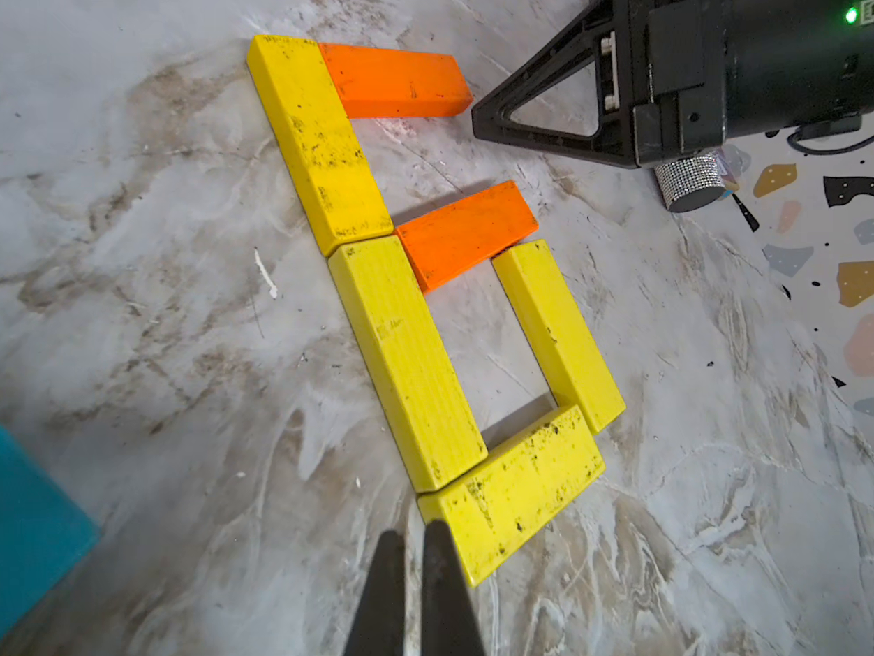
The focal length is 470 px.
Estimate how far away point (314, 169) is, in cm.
18.2
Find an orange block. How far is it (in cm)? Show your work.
Pixel: (463, 234)
Endpoints: (455, 202), (481, 261)
Size in the image = √((481 - 455)² + (261 - 202)²) = 64 px
True size ≈ 2.8 cm
Depth = focal length × true size / size in the image = 470 × 2.8 / 64 = 20.6 cm
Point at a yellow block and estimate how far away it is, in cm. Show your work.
Pixel: (309, 121)
Endpoints: (276, 36), (357, 240)
Size in the image = √((357 - 276)² + (240 - 36)²) = 219 px
True size ≈ 8.9 cm
Depth = focal length × true size / size in the image = 470 × 8.9 / 219 = 19.1 cm
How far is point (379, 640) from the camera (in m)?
0.068
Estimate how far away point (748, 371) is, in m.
0.350
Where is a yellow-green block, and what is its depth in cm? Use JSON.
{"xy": [546, 310], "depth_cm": 22.6}
